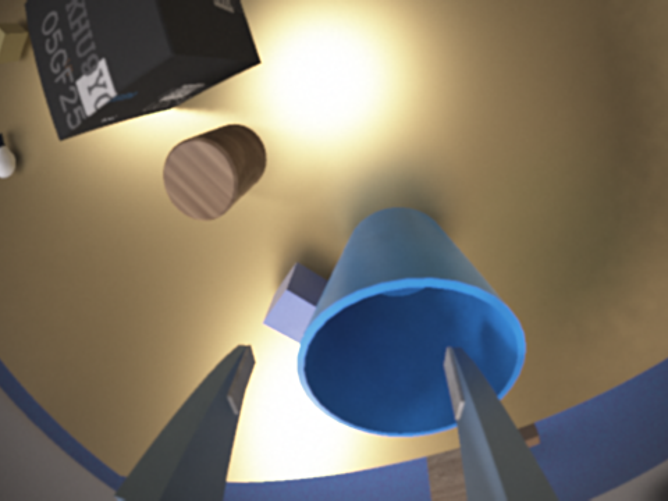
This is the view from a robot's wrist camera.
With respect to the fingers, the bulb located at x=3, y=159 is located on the left.
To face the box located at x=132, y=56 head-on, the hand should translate 6.3 cm to the left and 11.3 cm up.
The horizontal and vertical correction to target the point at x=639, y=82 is 17.6 cm to the right and 11.8 cm up.
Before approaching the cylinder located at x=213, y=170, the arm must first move 5.8 cm to the left and 6.4 cm up.
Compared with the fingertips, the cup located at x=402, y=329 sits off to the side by 2.6 cm to the right.
